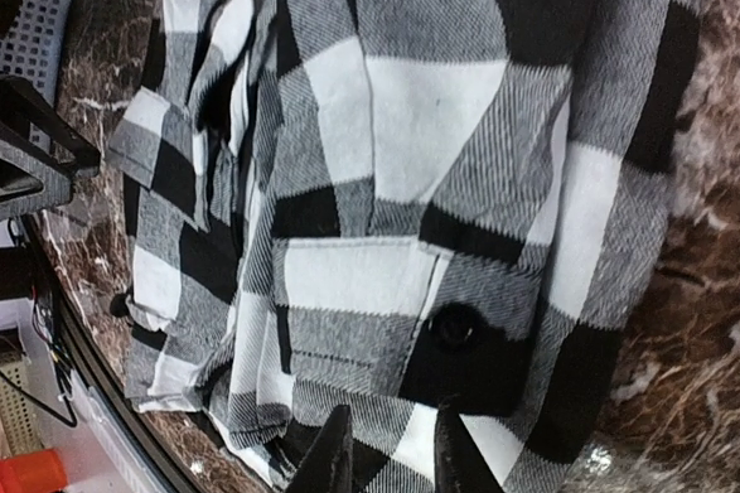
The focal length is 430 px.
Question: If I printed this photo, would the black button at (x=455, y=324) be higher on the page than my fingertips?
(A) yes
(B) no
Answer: A

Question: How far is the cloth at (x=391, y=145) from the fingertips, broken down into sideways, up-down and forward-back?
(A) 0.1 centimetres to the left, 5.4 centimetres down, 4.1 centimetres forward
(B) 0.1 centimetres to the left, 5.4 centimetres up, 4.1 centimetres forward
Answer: B

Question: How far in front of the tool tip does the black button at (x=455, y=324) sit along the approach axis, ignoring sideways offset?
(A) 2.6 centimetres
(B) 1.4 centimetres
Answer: B

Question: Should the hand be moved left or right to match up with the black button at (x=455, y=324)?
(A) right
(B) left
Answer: A

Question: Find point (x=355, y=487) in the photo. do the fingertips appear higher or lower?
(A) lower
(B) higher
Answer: B

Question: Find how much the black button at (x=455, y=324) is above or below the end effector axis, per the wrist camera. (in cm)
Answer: 1.9 centimetres up

